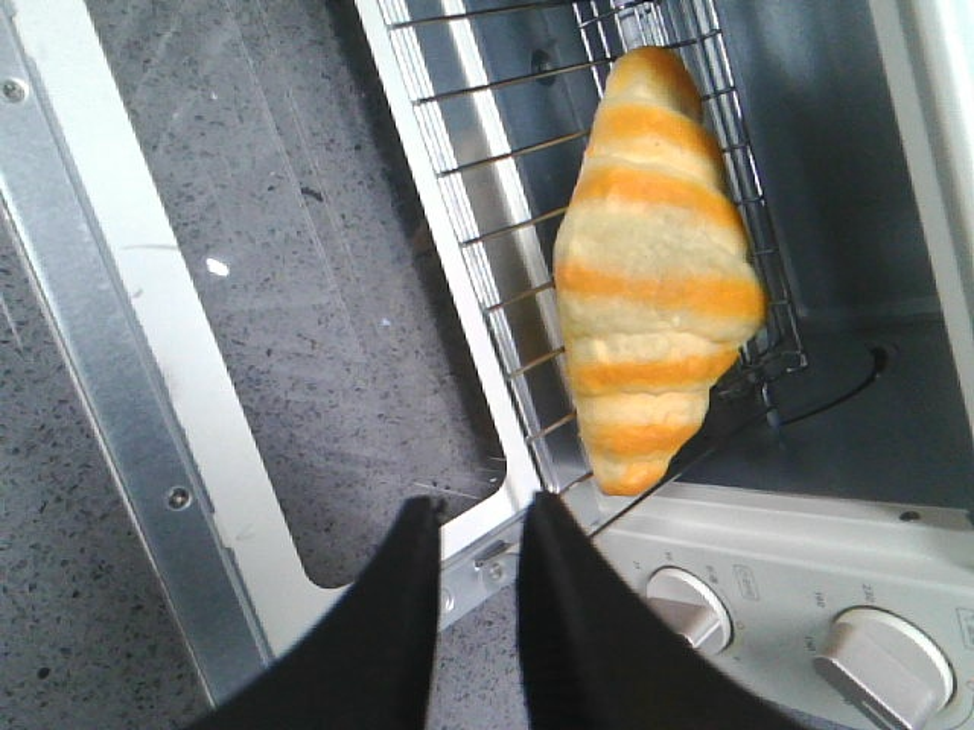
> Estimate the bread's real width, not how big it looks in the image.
Just about 6.3 centimetres.
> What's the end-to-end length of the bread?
Looks like 13.2 centimetres.
